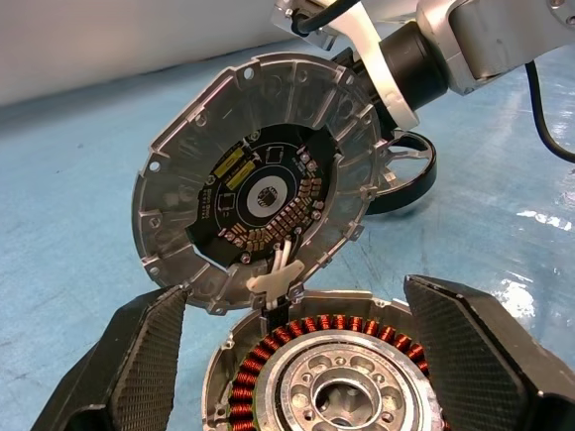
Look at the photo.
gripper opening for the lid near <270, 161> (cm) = 8.7
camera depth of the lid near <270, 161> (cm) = 12.3
